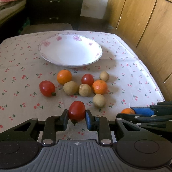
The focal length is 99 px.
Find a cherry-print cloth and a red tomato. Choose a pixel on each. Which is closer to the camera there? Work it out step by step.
Cherry-print cloth: pixel (5, 79), depth ~ 20.6 cm
Red tomato: pixel (76, 111), depth ~ 14.5 cm
Compare the depths: 14.5 < 20.6
Closer: red tomato
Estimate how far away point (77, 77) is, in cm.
24.4
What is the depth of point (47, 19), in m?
0.810
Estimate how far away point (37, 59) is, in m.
0.265
